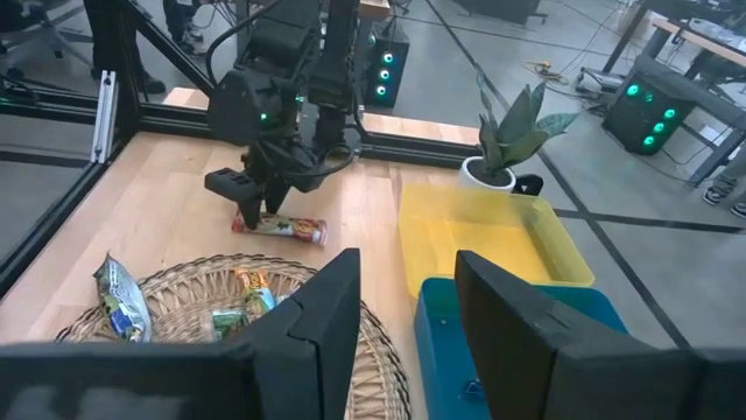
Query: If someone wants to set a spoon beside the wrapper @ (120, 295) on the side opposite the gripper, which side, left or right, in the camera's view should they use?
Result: left
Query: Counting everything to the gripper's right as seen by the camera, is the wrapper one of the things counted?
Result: no
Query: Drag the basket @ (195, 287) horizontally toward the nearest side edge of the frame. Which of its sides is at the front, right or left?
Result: left
